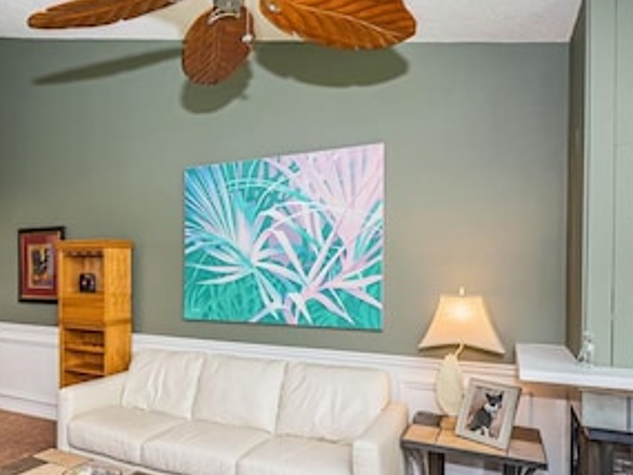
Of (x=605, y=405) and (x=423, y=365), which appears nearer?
(x=605, y=405)

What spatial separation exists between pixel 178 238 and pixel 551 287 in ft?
8.25

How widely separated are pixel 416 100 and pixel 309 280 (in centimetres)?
131

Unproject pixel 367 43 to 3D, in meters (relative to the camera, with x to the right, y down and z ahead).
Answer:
(0.16, -0.71, 2.19)

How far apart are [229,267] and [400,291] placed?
121 centimetres

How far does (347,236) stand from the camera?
373cm

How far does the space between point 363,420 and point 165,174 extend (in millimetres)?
2388

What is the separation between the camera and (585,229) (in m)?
2.87

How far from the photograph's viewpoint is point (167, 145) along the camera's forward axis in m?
4.29

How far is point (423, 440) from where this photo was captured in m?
2.95

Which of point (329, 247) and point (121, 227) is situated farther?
point (121, 227)

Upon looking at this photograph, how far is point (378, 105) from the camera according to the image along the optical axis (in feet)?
12.4

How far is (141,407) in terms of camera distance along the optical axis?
3669 millimetres

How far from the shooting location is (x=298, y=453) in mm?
2922

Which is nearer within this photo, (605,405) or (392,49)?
(605,405)

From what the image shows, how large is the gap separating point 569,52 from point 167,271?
2951 mm

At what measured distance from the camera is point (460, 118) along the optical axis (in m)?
3.64

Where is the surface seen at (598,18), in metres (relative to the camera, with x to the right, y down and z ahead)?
(1.21, -0.98, 2.91)

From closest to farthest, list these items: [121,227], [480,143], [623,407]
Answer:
[623,407]
[480,143]
[121,227]

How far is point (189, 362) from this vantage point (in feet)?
12.4

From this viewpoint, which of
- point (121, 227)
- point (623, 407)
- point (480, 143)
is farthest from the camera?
point (121, 227)

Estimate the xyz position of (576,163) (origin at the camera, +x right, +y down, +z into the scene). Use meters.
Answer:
(1.26, -0.36, 3.21)

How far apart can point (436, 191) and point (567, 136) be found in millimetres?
722
